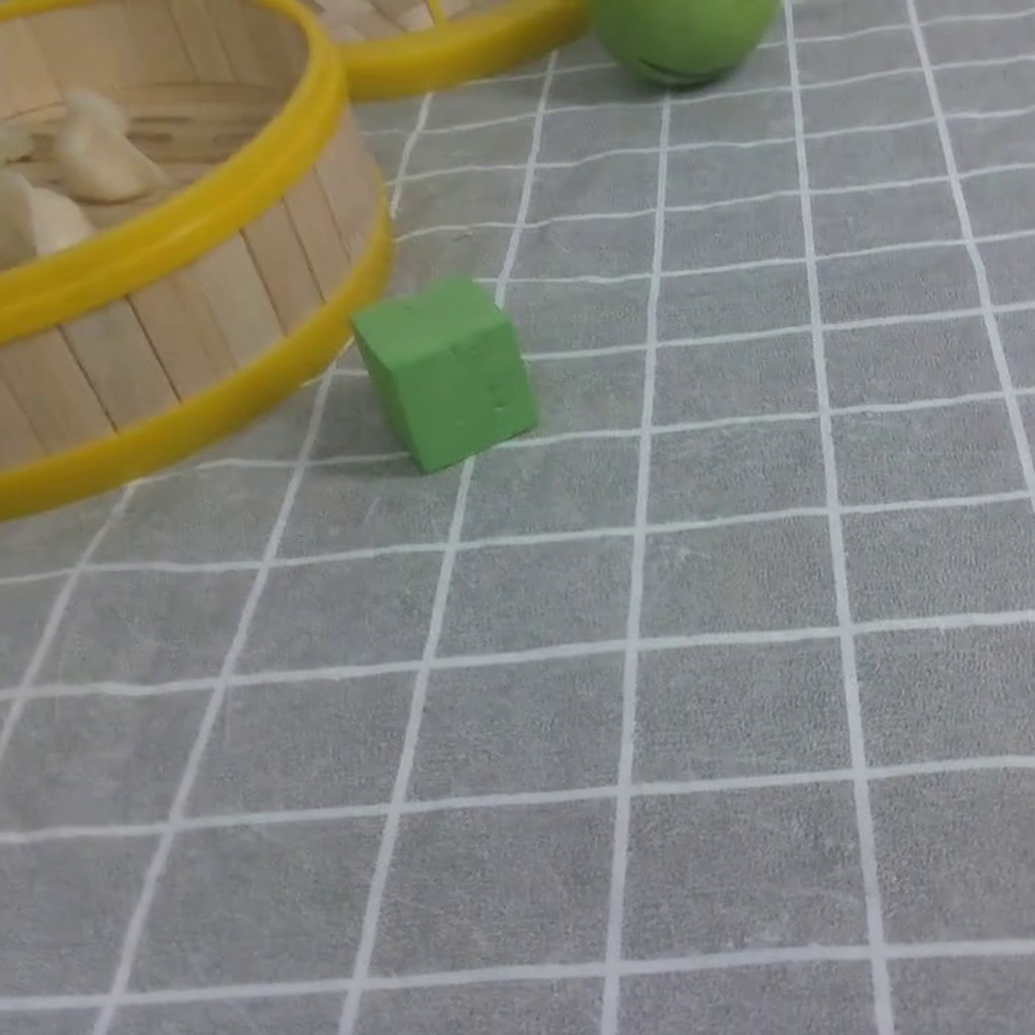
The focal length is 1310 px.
depth to the green cube at pixel 446,371 ... 34.0 centimetres.
the green cube at pixel 446,371 width ... 3.9 centimetres.
the woven lid at pixel 450,58 depth ... 54.2 centimetres.
measured distance the woven lid at pixel 450,58 to the green cube at pixel 446,371 ... 25.6 centimetres.
